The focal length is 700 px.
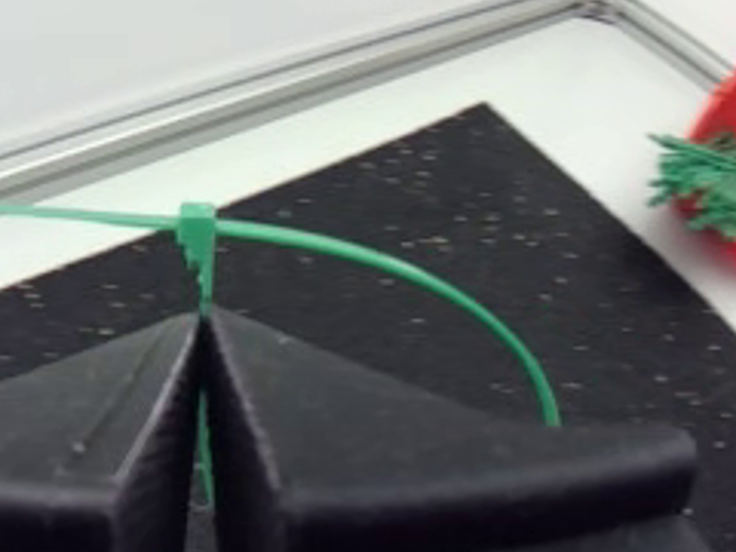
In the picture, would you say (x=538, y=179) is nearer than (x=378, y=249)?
No

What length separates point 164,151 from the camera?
0.560 meters

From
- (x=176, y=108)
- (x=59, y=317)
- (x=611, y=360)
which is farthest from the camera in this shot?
(x=176, y=108)

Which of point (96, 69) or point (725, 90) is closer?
point (96, 69)

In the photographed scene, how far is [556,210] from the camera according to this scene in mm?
598

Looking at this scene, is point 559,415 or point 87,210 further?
point 87,210

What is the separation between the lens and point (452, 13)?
745 millimetres

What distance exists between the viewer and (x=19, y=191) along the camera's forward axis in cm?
48.8

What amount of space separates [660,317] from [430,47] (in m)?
0.369

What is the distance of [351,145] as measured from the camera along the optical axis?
62.0cm

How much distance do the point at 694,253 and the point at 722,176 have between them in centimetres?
7.7

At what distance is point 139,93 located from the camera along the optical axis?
21.73 inches

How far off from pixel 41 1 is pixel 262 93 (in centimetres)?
21.5

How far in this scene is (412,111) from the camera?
0.671 metres

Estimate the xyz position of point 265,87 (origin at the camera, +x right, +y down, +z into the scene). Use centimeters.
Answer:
(-8.9, -16.7, 59.6)

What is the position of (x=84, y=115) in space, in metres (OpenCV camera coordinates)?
(-0.230, -0.129, 0.523)

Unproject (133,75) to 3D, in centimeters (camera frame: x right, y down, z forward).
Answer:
(-19.3, -16.6, 53.7)

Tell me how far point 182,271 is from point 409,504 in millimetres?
454

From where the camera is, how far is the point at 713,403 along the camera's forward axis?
0.494 m

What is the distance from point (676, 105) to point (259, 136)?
1.706 feet

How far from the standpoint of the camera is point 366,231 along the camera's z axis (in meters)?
0.538

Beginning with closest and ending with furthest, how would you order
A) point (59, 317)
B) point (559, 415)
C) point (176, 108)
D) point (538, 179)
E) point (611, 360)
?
point (59, 317) → point (559, 415) → point (611, 360) → point (176, 108) → point (538, 179)

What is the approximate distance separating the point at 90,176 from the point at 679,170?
48.2cm
